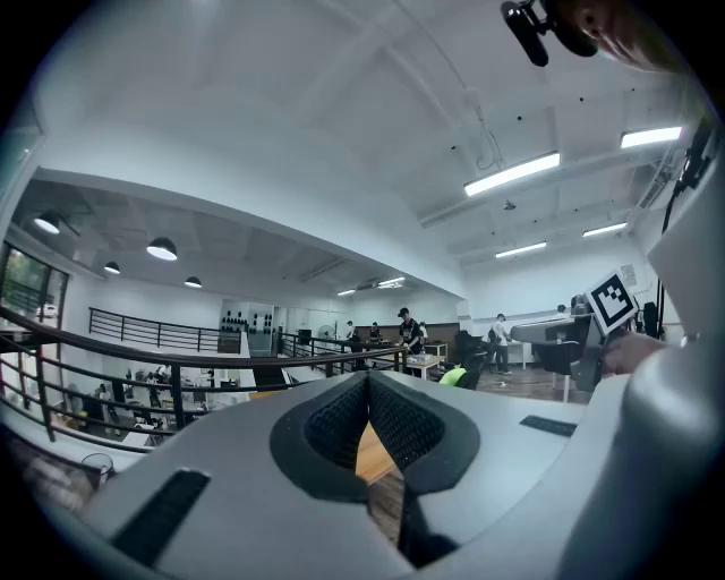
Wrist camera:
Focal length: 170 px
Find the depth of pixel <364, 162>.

about 2.27 metres

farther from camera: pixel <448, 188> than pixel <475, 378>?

yes

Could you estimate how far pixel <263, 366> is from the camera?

about 1.14 metres

